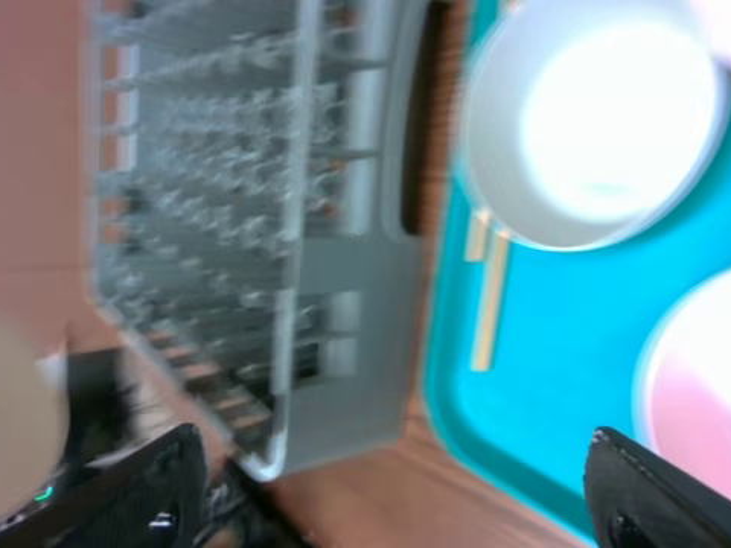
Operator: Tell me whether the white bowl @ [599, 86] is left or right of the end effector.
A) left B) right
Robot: B
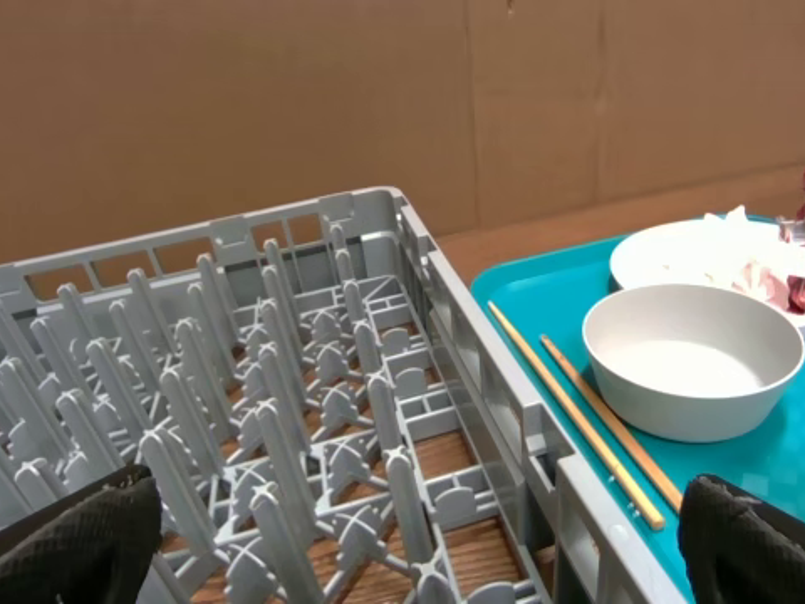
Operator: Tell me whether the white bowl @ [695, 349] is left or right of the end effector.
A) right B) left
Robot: A
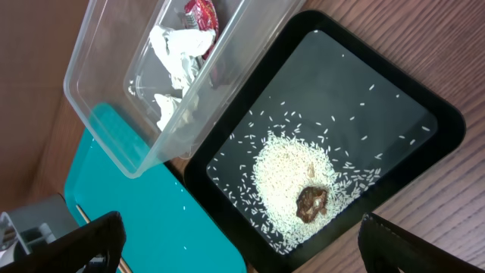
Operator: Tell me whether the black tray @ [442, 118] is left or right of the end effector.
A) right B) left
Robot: A
